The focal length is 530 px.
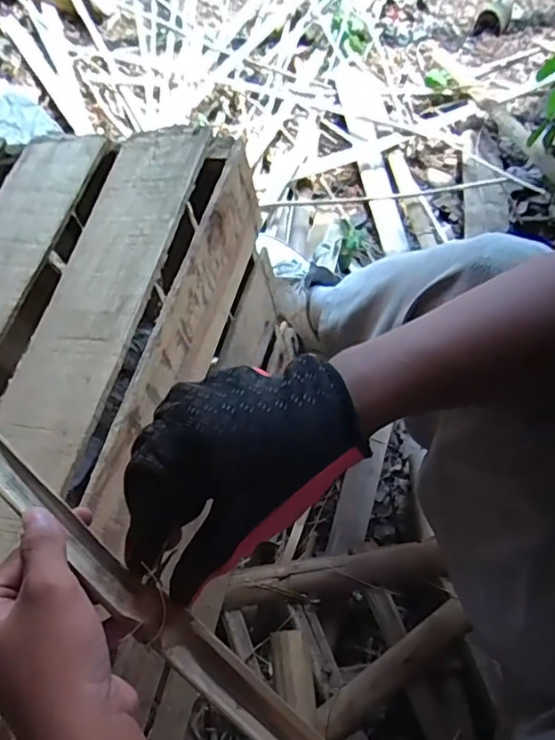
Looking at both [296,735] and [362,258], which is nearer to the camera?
[296,735]

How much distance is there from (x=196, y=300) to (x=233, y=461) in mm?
272

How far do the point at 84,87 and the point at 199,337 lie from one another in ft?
3.540

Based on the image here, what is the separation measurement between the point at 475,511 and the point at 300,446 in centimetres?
24.9

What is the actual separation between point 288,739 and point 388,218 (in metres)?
0.993

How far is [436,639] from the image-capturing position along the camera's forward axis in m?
0.568

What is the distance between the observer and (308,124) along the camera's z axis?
1261mm

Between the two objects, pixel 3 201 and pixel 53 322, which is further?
pixel 3 201

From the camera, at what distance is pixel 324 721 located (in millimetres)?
537

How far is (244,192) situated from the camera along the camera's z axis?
1.985 feet

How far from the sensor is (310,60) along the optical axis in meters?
1.423

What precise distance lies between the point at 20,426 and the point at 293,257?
62.1cm

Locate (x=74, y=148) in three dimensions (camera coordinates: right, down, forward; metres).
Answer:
(-0.207, -0.208, 0.627)

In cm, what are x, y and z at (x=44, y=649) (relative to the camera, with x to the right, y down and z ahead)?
(-10.6, 12.8, 21.7)

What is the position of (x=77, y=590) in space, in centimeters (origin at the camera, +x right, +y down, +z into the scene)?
(-10.1, 11.3, 24.8)

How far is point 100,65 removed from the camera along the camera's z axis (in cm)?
142.4

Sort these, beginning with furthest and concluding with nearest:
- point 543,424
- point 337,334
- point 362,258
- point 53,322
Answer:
point 362,258 → point 337,334 → point 53,322 → point 543,424

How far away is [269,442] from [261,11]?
153.6 cm

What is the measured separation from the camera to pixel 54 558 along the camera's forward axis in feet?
0.841

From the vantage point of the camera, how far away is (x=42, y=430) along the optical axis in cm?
41.8

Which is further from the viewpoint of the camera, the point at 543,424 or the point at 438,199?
the point at 438,199

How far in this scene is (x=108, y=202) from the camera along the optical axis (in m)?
0.562

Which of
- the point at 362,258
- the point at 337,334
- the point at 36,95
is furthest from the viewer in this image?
the point at 36,95
